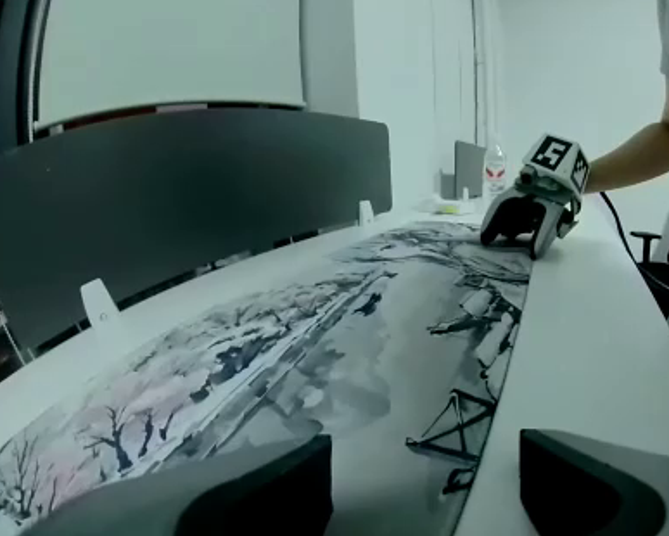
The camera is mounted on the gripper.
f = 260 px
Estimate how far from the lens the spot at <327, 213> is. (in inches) 23.0
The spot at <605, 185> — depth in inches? 10.3
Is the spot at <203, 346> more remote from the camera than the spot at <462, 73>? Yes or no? No.
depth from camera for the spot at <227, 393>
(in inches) 6.3
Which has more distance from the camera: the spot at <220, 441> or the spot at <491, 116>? spot at <491, 116>
